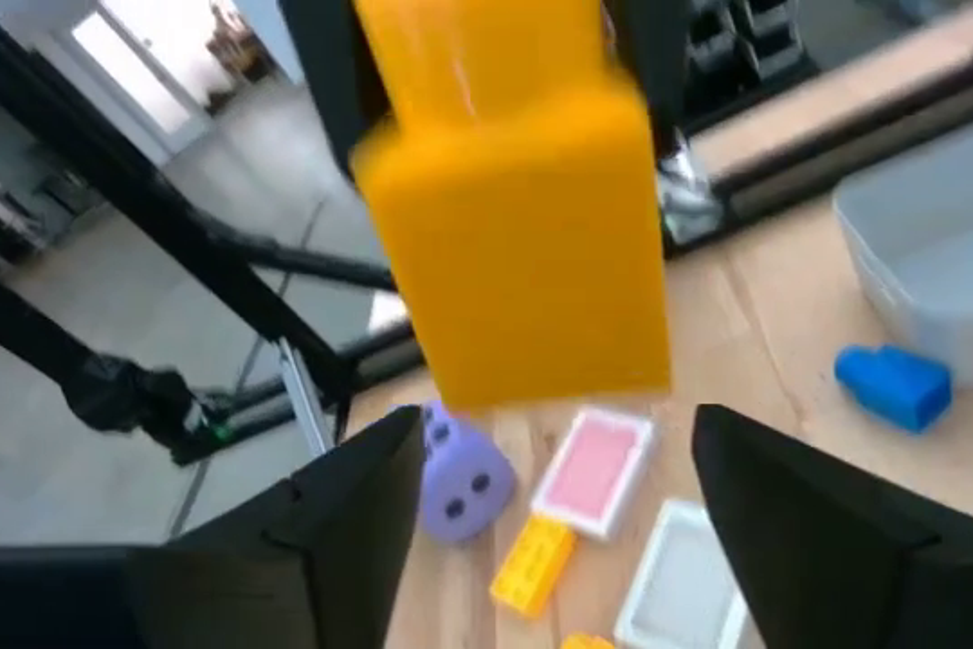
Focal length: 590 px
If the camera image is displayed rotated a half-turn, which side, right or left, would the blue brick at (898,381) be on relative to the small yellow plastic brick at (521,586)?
left

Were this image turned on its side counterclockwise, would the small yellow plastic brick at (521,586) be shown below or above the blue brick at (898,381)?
below

